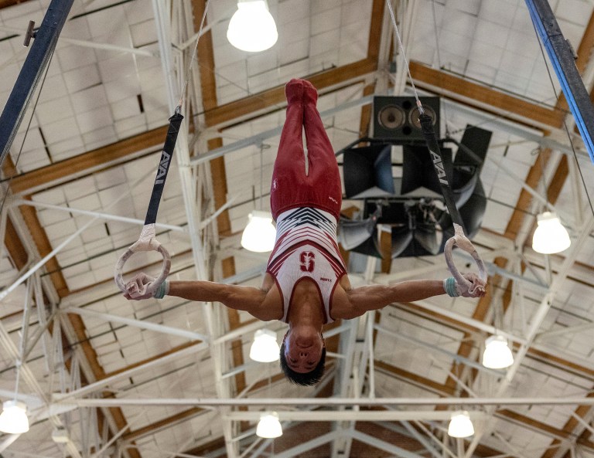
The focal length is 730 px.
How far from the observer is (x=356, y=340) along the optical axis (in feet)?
43.3

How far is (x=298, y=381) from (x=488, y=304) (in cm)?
857

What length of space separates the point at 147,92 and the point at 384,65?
2.92 metres

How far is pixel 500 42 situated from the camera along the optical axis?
325 inches

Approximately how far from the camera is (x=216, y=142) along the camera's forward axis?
30.4 ft

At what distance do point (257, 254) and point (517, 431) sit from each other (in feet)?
24.4

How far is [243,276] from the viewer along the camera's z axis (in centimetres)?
1029

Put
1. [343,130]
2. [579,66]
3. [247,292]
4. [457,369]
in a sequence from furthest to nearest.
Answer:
[457,369]
[343,130]
[579,66]
[247,292]

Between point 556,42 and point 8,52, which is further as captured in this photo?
point 8,52

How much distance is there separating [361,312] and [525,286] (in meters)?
7.68

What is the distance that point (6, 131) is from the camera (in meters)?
3.50

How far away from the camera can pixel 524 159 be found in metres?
9.38

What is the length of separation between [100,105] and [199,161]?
1187 mm

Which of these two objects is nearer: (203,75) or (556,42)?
(556,42)

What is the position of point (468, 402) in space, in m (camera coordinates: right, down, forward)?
(2.21, 2.24, 9.45)

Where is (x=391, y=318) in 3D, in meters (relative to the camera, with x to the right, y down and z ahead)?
(1.74, 1.64, 13.45)

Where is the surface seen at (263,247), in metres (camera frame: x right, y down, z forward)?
(-0.36, 0.20, 7.79)

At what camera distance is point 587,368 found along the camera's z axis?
12062 millimetres

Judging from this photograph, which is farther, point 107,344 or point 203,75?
point 107,344

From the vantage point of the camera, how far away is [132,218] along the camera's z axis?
923cm

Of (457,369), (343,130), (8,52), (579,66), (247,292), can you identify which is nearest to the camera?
(247,292)

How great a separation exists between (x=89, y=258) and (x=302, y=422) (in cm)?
859

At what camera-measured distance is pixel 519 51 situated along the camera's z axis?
822 cm
